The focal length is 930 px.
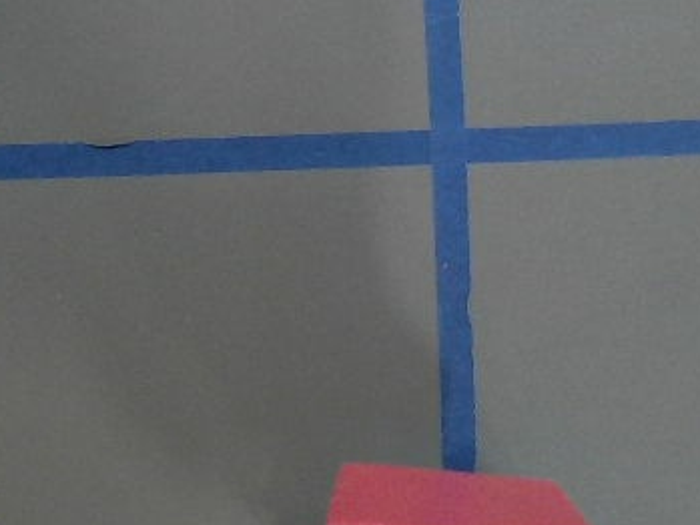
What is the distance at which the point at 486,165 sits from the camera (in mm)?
263

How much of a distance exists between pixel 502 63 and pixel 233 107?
0.08 metres

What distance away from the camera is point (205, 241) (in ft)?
0.87

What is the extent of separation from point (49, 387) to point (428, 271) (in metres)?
0.11

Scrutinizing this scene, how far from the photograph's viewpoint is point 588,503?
264mm

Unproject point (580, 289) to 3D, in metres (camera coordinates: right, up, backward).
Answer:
(0.066, -0.008, -0.263)

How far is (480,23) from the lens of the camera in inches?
10.32

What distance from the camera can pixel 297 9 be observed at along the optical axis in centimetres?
26.4

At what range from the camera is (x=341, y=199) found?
0.27m

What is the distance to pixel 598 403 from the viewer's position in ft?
0.86

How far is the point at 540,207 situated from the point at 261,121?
8.3 centimetres

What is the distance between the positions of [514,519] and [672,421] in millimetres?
91

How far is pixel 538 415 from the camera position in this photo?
0.867ft

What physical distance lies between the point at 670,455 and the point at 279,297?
4.76 inches

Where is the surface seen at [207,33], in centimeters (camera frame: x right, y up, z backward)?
(-4.0, 6.5, -26.5)

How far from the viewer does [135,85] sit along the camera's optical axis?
0.27 meters

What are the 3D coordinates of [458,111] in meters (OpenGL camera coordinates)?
(0.031, 0.043, -0.263)

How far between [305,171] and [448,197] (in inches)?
1.62
